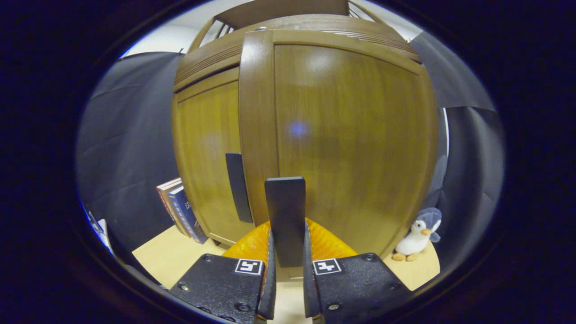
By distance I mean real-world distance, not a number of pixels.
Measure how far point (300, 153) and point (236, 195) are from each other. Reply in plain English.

The 3D distance between point (300, 153) and point (236, 195) comes to 0.164 meters.

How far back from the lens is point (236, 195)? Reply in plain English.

From where the picture was taken, point (236, 195) is about 0.241 meters away.

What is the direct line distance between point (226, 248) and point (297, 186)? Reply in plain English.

Going straight from point (226, 248) to point (297, 186) covers 0.564 meters.

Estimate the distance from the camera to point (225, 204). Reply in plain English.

Point (225, 204) appears at a camera distance of 0.313 meters.

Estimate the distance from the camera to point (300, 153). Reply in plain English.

From where the picture was taken, point (300, 153) is about 0.140 meters away.

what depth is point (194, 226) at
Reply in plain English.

The range from the camera to point (194, 226) is 0.425 meters.

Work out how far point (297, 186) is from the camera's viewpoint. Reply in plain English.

From the lens, point (297, 186) is about 0.100 meters away.

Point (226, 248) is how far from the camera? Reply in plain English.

Seen from the camera, point (226, 248) lies at a depth of 0.450 meters.

